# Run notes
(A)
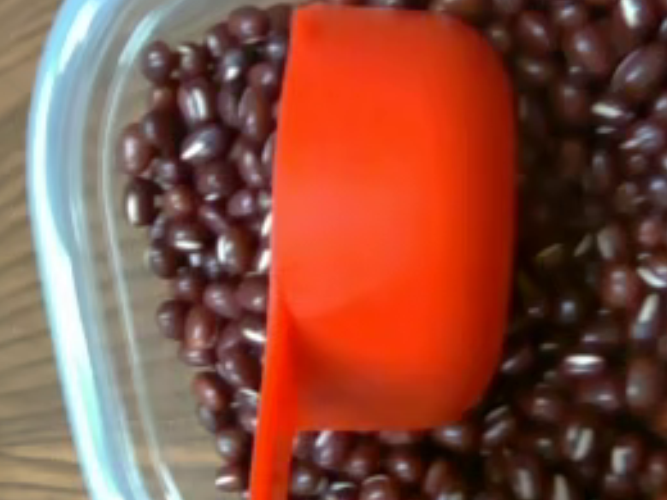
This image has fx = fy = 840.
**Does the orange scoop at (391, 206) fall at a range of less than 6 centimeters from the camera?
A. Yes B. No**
B.

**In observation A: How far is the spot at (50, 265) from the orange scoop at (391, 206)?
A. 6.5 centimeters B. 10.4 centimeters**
A.

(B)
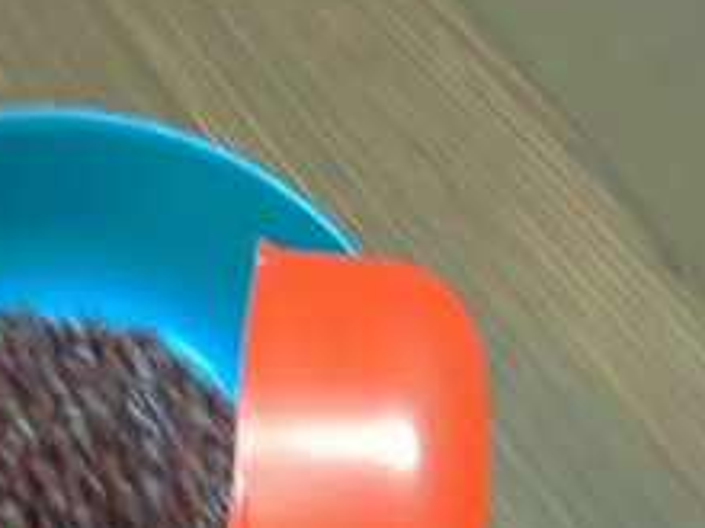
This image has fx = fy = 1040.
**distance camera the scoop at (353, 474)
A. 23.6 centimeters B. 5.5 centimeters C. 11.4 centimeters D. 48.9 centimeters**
C.

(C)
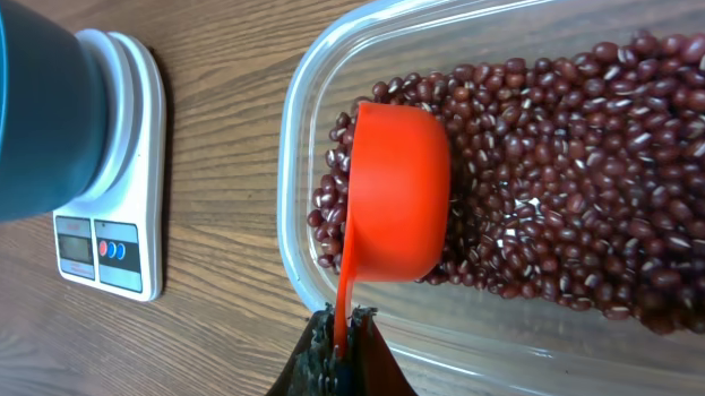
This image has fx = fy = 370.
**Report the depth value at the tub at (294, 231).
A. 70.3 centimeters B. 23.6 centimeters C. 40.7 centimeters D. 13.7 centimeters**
D.

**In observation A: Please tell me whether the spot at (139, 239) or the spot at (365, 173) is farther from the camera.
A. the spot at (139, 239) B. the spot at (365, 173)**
A.

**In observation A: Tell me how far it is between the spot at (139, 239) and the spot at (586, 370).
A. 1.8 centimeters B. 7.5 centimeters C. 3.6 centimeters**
B.

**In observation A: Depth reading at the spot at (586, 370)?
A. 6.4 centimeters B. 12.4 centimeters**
B.

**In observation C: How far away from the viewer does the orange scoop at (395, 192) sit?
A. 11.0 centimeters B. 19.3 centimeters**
A.

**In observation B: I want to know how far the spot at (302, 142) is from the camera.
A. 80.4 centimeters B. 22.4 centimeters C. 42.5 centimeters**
C.

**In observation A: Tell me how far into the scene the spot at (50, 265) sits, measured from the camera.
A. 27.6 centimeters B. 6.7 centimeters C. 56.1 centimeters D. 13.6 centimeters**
D.

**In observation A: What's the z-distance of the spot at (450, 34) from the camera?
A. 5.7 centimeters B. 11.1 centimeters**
B.

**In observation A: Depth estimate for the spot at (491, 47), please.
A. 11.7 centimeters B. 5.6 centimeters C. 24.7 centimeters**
A.

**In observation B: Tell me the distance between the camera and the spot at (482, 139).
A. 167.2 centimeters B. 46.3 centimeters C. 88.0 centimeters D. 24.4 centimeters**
B.

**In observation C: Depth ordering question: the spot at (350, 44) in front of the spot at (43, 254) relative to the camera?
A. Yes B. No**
A.

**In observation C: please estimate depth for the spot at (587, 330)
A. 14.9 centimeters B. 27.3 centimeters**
A.

